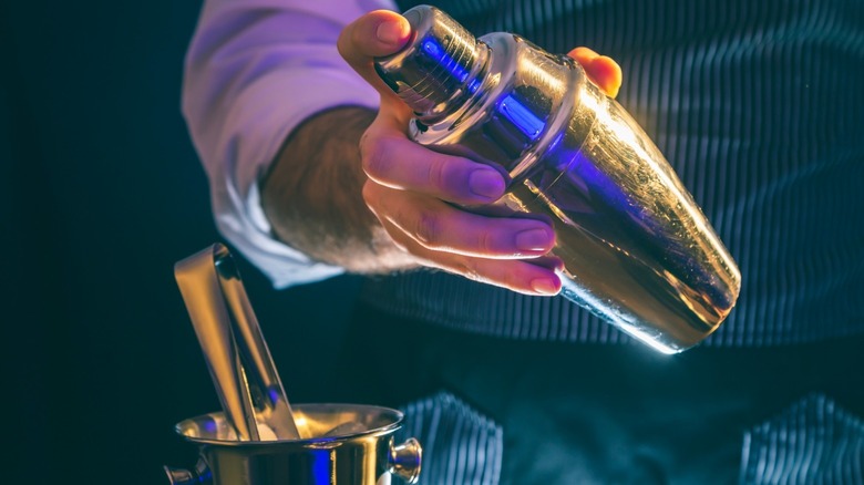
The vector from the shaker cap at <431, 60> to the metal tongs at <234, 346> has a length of 19.5 centimeters.
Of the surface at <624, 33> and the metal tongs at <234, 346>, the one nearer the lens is the metal tongs at <234, 346>.
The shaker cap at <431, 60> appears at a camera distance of 61.7 centimeters.
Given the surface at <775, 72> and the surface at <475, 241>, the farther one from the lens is the surface at <775, 72>.
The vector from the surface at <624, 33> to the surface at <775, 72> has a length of 12.3 centimeters.
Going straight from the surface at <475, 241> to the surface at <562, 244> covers 4.7 centimeters.
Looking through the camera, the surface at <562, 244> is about 67.6 centimeters away.
